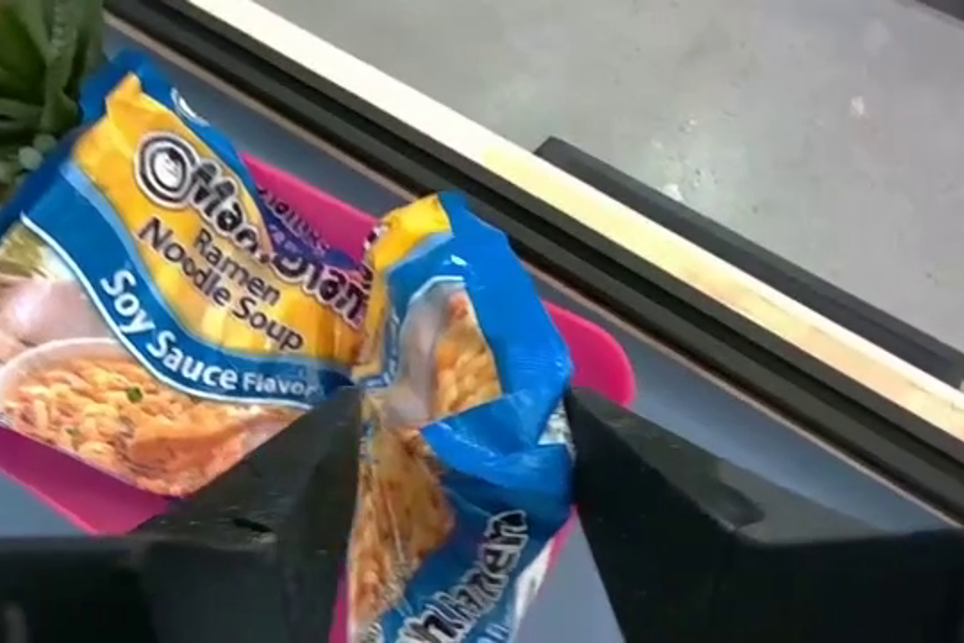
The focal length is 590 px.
measured fingertip distance to the pink bin at pixel (104, 506): 0.15 meters
lateral gap to the yellow-and-blue Maruchan packet at pixel (134, 322): Left: 0.10 meters
camera depth of the yellow-and-blue Maruchan packet at pixel (134, 322): 0.18 meters
